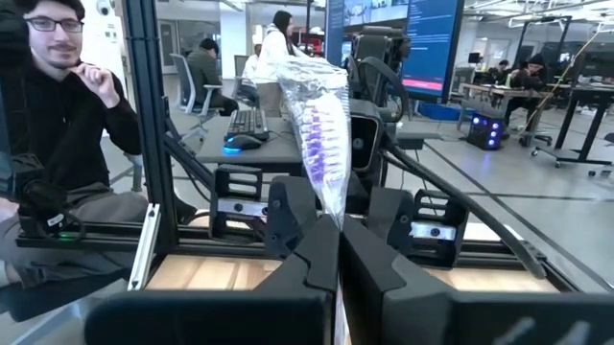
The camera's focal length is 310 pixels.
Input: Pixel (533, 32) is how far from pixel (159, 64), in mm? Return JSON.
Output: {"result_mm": 5769}
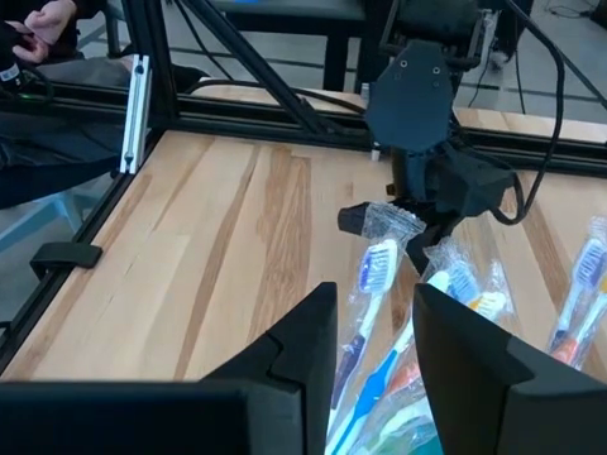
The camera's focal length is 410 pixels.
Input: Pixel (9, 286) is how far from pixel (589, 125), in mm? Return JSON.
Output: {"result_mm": 1645}
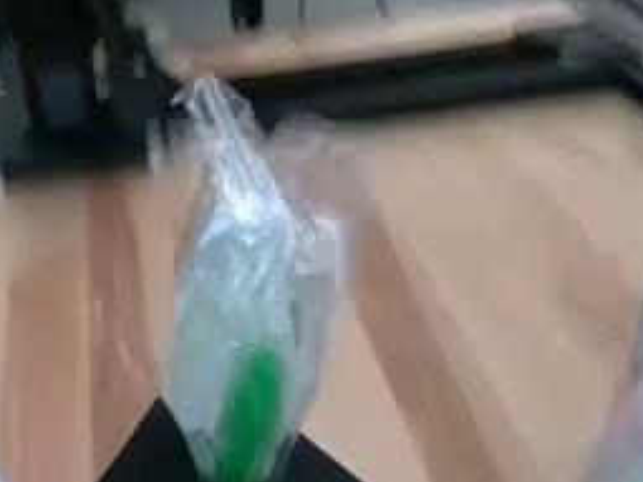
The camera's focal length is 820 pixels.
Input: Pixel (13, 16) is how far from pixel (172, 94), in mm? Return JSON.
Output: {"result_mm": 120}
